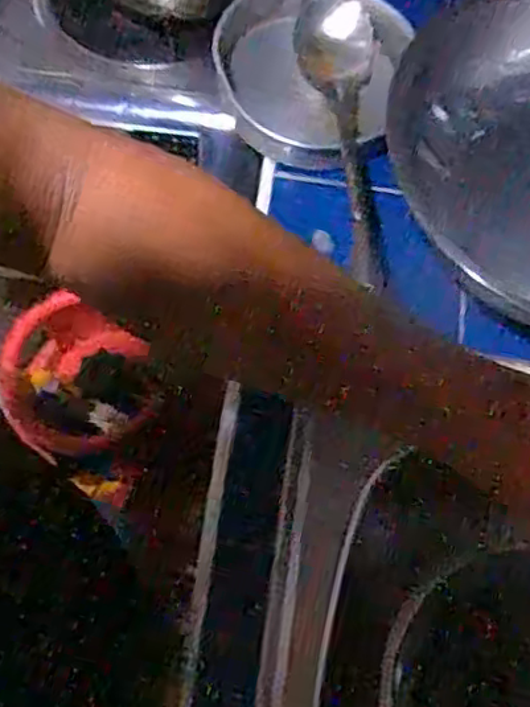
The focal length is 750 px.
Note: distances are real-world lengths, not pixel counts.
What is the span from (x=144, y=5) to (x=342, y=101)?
8.88 inches

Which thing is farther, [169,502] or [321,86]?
[321,86]

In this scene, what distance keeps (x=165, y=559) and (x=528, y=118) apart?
589mm

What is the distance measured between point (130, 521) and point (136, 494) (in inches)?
0.69

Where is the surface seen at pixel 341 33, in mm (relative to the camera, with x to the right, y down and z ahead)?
(80, -333, 780)

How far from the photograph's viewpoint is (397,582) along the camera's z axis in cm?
67.1

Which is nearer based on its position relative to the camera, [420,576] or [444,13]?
[420,576]

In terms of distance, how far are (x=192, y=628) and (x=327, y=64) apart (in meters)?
0.569

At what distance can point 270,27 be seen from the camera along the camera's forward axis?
785 millimetres

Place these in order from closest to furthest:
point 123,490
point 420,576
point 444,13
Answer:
point 123,490
point 420,576
point 444,13

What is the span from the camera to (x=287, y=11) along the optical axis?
2.578 ft

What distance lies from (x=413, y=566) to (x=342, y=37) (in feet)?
1.760

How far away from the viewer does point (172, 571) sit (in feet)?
1.703

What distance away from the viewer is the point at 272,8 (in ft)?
2.622

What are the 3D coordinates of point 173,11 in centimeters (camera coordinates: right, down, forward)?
(-9.5, -35.5, 78.3)

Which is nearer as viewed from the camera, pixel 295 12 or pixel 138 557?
pixel 138 557

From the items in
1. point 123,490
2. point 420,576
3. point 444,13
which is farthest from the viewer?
point 444,13

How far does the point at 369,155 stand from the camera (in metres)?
0.735

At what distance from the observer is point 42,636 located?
45.7 centimetres

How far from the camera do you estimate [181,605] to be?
1.751 ft

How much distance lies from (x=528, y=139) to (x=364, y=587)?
1.637 feet

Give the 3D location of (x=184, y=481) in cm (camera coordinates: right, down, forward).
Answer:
(-5.3, 8.5, 50.0)

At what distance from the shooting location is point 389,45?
30.81 inches
